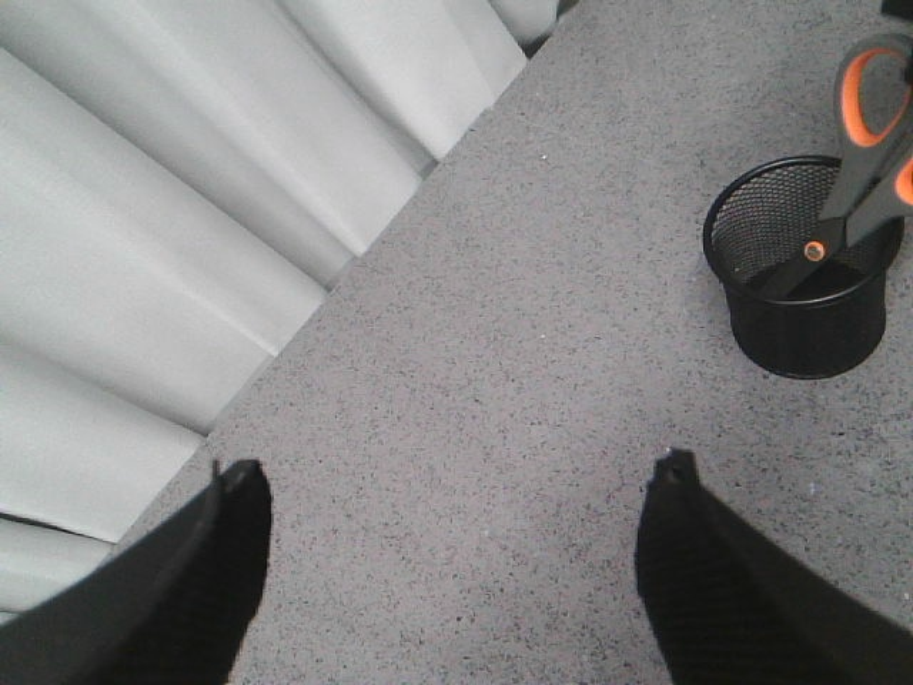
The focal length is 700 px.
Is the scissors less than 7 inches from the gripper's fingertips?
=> No
